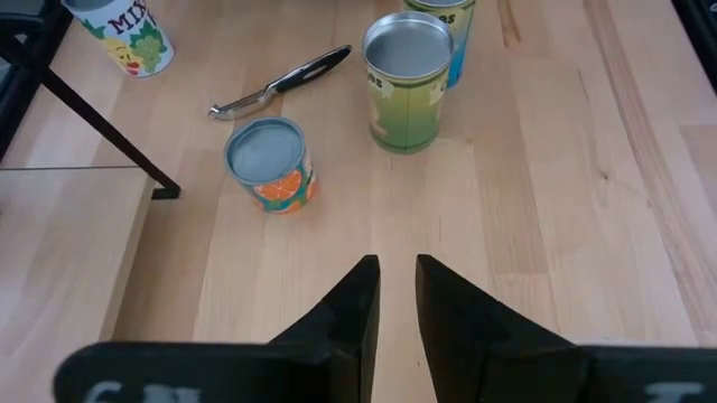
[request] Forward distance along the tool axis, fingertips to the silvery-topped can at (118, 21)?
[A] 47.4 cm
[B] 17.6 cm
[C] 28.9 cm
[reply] C
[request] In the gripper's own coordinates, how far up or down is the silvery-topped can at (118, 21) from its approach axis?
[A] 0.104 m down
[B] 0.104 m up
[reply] B
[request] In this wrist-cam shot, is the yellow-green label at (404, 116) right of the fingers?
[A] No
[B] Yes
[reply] B
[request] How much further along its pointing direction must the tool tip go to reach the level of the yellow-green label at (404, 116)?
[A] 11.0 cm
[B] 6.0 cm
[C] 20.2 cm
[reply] C
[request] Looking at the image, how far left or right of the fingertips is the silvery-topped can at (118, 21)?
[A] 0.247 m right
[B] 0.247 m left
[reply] B
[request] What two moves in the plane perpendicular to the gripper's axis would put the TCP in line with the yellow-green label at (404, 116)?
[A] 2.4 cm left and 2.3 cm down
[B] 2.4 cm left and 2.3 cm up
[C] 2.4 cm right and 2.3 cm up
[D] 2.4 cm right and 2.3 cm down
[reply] C
